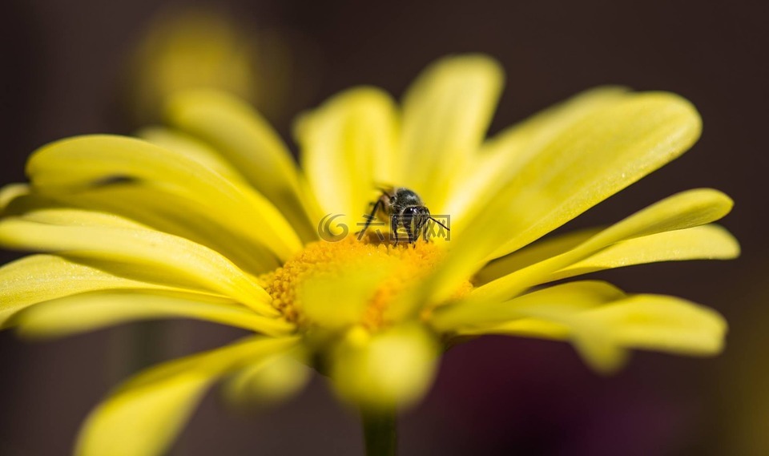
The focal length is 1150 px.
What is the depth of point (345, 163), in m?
0.104
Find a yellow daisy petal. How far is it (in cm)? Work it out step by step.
Pixel: (134, 311)
Edge pixels: (12, 318), (288, 323)
Apparent size = √((288 − 12)² + (323 − 318)²) = 276 px
Real size ≈ 1.6 cm
Depth = focal length × real size ÷ apparent size = 1150 × 1.6 ÷ 276 = 6.7 cm
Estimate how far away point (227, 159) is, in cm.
10.2
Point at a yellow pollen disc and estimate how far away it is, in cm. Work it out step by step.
Pixel: (350, 270)
Edge pixels: (260, 283), (469, 281)
Apparent size = √((469 − 260)² + (283 − 281)²) = 209 px
Real size ≈ 1.5 cm
Depth = focal length × real size ÷ apparent size = 1150 × 1.5 ÷ 209 = 8.3 cm
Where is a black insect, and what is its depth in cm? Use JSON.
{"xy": [401, 213], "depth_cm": 9.0}
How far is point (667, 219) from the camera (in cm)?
7.6
